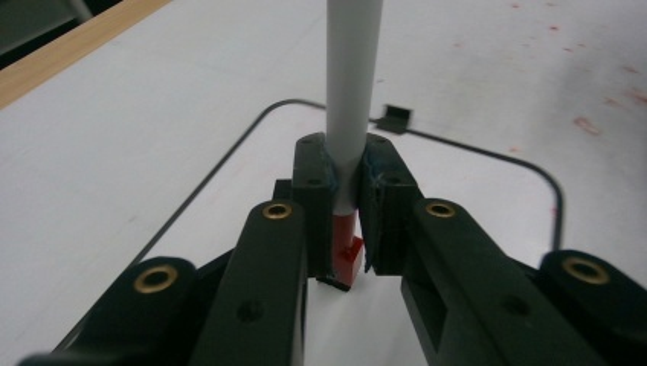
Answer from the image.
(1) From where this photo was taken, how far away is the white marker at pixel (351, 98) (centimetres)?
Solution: 8.4 cm.
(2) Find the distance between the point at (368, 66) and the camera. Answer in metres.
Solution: 0.079 m.
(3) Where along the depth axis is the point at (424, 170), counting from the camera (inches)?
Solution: 6.4 in.
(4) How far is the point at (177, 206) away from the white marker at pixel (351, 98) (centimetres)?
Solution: 11.9 cm.
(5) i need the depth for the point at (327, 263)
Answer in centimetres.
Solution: 8.4 cm.
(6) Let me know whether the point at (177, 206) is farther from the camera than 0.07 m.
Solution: Yes.
